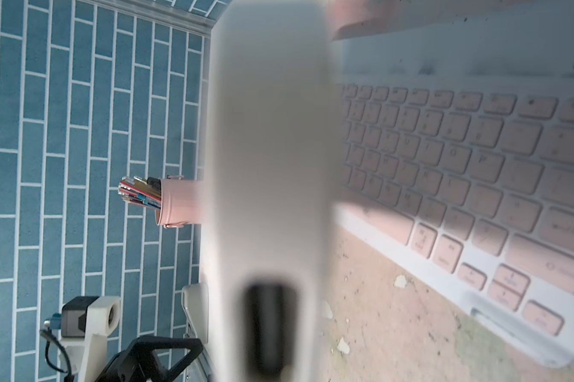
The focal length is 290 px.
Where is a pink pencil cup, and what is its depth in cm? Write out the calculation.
Pixel: (180, 211)
Opposite edges: (178, 179), (178, 226)
Size in the image = 226 − 179 = 47 px
Real size ≈ 8.9 cm
Distance = focal length × real size ÷ size in the image = 290 × 8.9 ÷ 47 = 54.9 cm
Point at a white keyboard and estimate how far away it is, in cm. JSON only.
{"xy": [506, 181], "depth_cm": 16.1}
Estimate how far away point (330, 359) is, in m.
0.290
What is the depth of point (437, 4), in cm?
20.4
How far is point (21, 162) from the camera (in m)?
0.590
